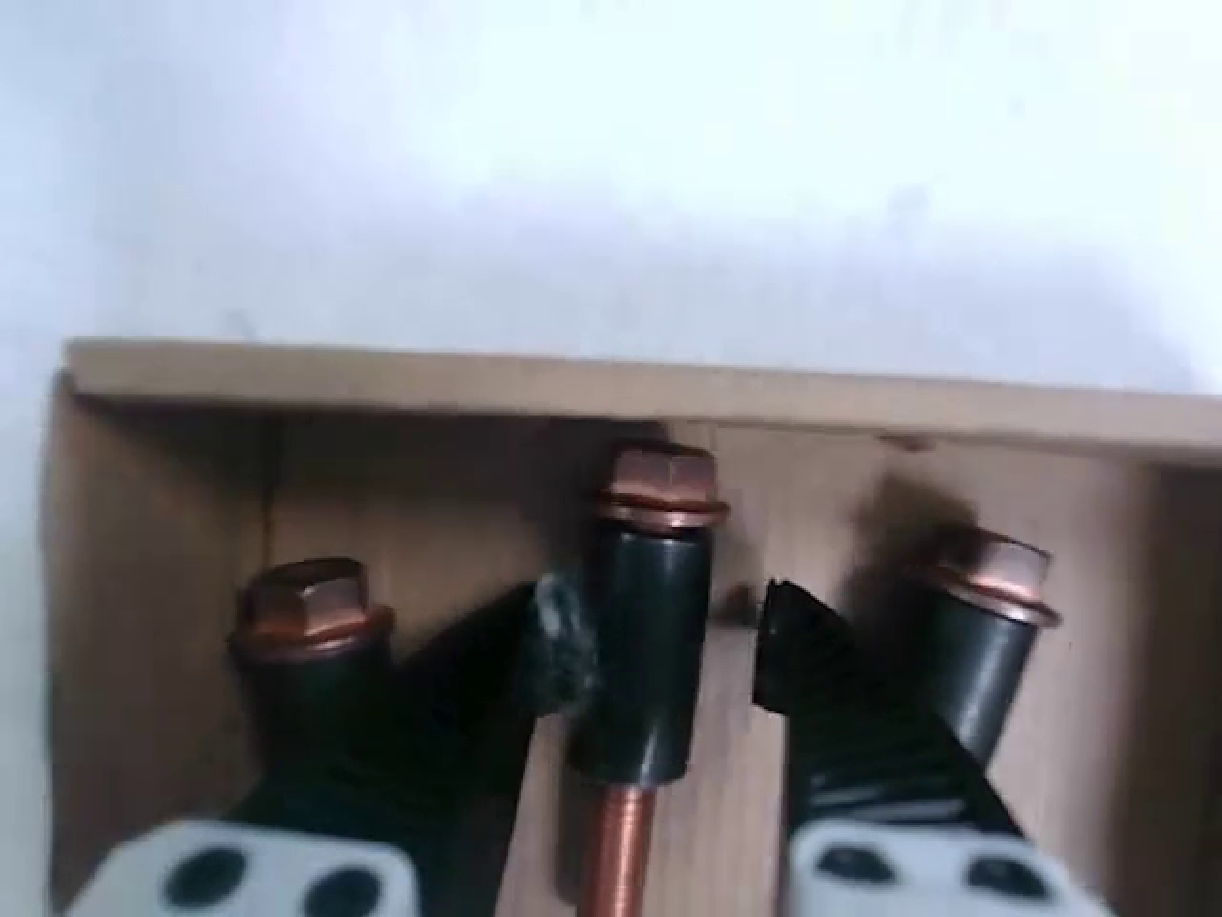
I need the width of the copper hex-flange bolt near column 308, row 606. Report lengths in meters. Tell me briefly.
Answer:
The copper hex-flange bolt near column 308, row 606 has a width of 0.018 m.
